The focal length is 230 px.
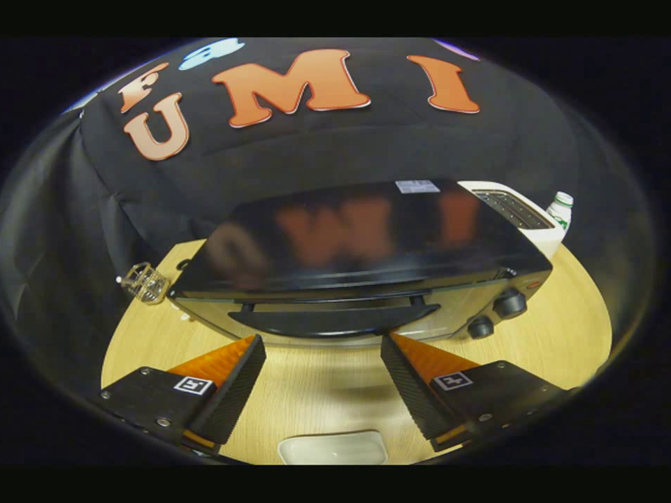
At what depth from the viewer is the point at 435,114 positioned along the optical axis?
0.534 metres

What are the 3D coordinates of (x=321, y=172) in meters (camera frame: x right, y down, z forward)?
(-0.043, -0.294, 0.704)

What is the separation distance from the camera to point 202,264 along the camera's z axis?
230 millimetres

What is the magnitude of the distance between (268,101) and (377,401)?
84.6cm

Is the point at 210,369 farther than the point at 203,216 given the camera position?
No

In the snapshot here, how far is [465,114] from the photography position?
51.1cm

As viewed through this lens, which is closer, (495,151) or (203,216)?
(495,151)

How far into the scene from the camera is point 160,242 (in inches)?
36.03

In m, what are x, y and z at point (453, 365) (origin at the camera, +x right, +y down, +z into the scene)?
(0.063, 0.067, 0.094)

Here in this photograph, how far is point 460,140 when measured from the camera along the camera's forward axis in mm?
580

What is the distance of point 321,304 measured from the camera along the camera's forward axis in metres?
0.184

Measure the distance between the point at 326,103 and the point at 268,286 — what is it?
2.088ft

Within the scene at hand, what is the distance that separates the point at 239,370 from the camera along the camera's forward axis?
0.311 ft

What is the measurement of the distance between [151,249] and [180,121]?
0.773 meters

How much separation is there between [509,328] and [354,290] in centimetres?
34.0

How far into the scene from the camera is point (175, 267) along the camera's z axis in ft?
2.135

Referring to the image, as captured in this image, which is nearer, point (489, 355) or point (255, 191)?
point (489, 355)
